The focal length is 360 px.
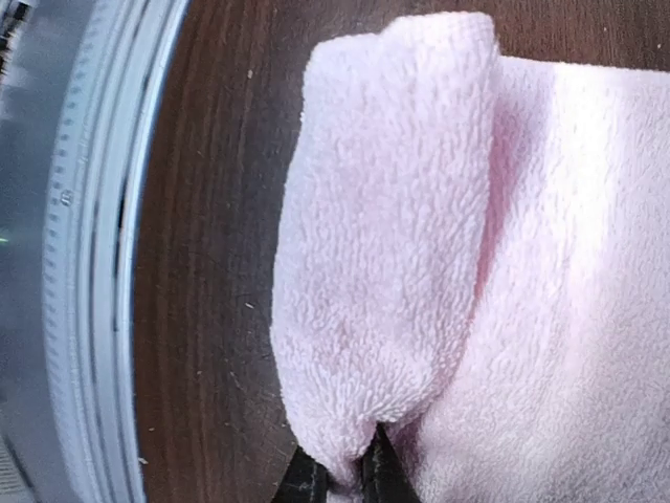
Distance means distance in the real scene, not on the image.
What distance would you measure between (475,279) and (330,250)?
0.116ft

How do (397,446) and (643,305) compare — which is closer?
(643,305)

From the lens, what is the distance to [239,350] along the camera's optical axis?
0.12 m

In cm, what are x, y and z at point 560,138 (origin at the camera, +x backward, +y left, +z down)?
(-7.0, -5.2, -2.6)

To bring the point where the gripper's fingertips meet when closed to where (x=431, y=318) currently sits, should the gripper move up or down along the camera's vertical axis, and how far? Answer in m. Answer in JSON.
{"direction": "up", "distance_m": 0.039}

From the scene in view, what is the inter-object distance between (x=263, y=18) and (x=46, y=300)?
0.25 meters

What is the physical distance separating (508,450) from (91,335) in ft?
0.71

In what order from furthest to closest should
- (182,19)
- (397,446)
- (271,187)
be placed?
(182,19)
(271,187)
(397,446)

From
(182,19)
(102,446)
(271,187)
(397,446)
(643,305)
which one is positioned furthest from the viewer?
(102,446)

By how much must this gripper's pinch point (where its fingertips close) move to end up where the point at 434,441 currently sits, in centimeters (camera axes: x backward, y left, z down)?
(0.4, -2.5, 0.0)

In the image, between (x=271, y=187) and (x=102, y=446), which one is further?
(x=102, y=446)

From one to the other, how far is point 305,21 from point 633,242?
0.402 ft

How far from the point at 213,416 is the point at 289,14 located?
16.1 centimetres

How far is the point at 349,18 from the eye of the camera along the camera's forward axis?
0.334 ft

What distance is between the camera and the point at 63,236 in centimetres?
18.4

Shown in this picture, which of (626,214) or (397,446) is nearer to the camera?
(626,214)

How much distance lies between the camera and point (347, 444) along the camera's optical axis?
0.247ft

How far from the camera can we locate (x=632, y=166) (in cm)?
6.1

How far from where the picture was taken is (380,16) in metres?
0.10

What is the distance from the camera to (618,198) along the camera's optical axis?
0.07m

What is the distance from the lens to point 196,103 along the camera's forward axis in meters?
0.13

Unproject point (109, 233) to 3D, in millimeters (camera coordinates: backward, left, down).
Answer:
(-159, 121, -9)

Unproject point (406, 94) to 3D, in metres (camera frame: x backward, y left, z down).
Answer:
(-0.063, -0.013, -0.030)

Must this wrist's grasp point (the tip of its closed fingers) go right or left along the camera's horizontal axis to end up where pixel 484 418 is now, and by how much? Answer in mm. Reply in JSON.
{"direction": "right", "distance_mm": 38}

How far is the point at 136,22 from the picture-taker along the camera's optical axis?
0.16 m

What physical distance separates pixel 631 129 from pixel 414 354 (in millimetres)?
76

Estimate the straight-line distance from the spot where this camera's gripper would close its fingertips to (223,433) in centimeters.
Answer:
6.5
